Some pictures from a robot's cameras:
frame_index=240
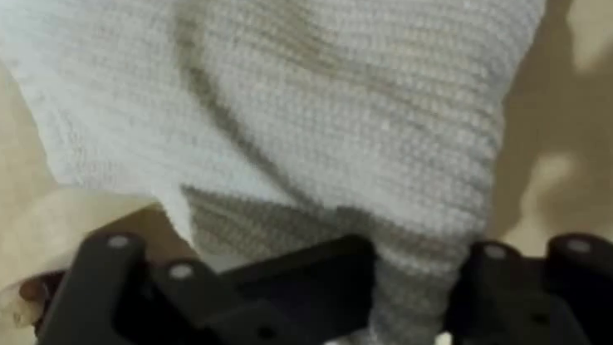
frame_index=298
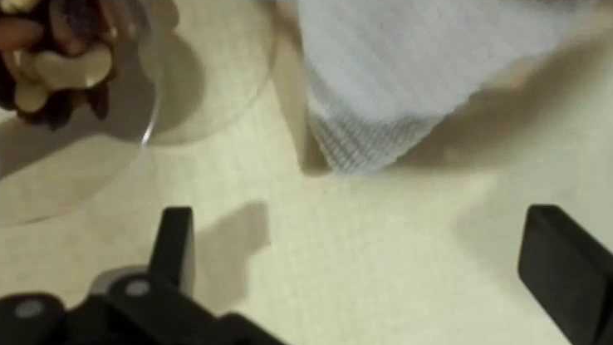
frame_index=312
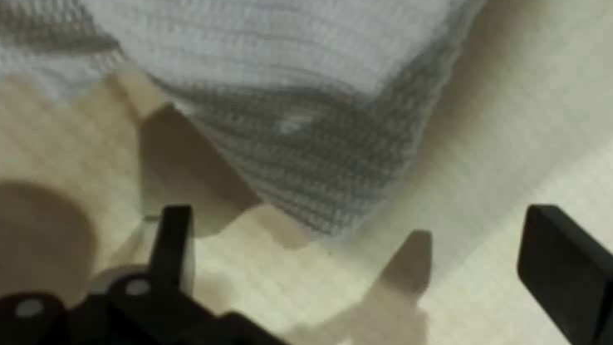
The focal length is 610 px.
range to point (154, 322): 0.103 metres
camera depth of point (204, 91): 0.136 metres
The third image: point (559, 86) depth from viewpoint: 0.207 metres
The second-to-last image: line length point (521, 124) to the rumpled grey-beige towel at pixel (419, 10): 0.094 metres
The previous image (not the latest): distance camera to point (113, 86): 0.227 metres
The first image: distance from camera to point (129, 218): 0.257 metres
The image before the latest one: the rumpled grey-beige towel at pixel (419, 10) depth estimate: 0.218 metres
